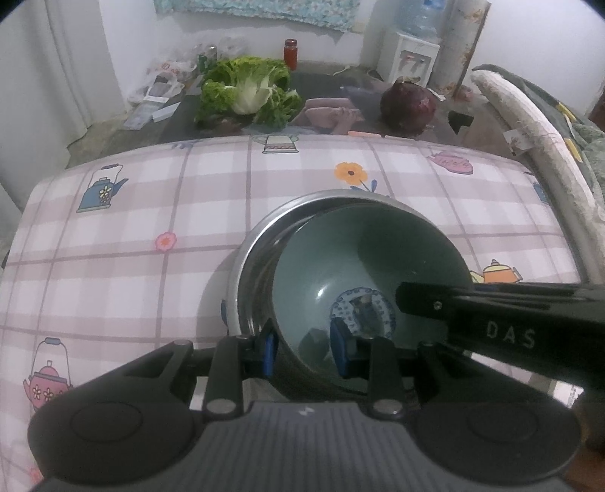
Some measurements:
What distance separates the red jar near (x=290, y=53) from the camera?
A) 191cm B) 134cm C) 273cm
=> B
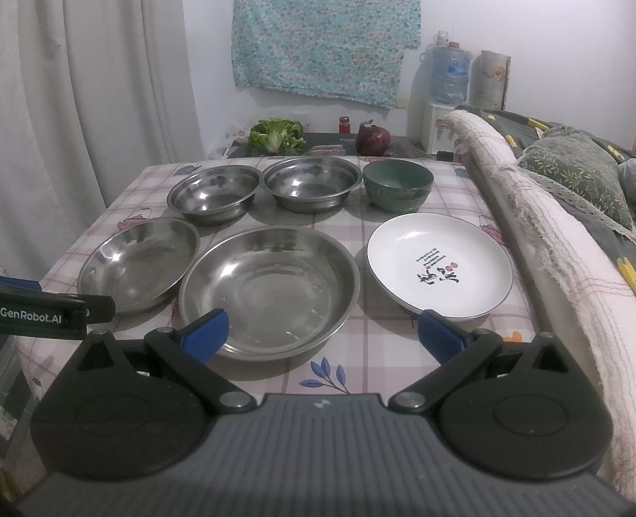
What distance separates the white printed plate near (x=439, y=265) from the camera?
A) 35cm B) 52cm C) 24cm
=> A
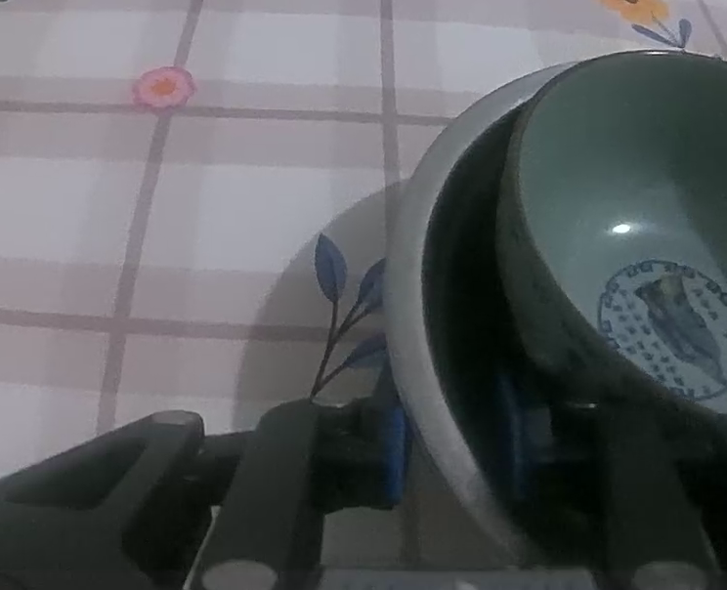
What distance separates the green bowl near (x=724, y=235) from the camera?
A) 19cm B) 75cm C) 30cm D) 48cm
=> A
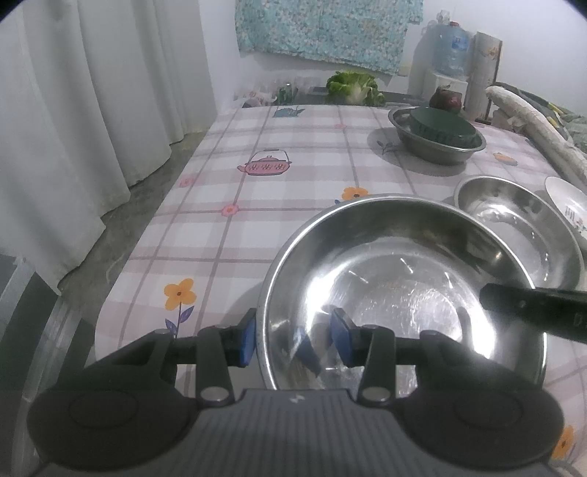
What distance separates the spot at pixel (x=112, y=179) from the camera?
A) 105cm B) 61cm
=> A
